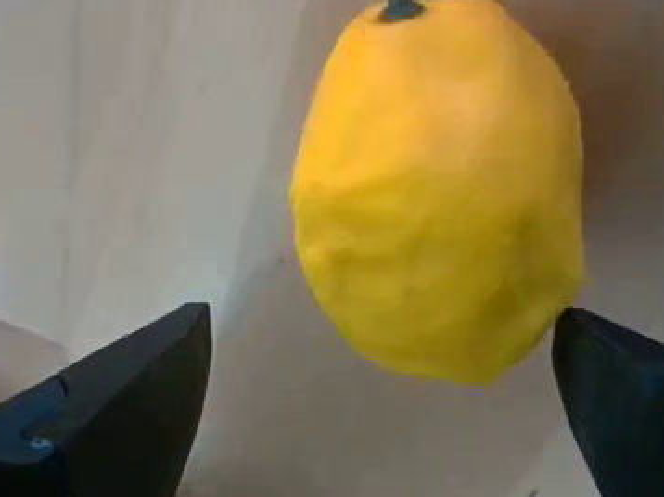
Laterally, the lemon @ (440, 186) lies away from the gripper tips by 0.8 cm to the right.
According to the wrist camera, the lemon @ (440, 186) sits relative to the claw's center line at 3.3 cm up.
